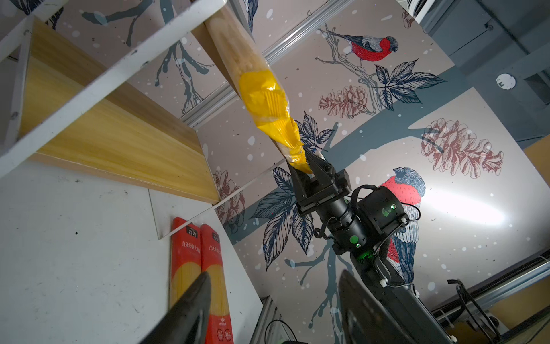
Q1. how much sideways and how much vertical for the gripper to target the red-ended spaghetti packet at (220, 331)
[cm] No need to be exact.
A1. 11 centimetres left; 38 centimetres down

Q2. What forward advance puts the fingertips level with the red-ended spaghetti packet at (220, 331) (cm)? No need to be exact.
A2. 16 centimetres

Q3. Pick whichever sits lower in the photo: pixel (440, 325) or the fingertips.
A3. pixel (440, 325)

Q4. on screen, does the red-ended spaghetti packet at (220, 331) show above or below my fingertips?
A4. below

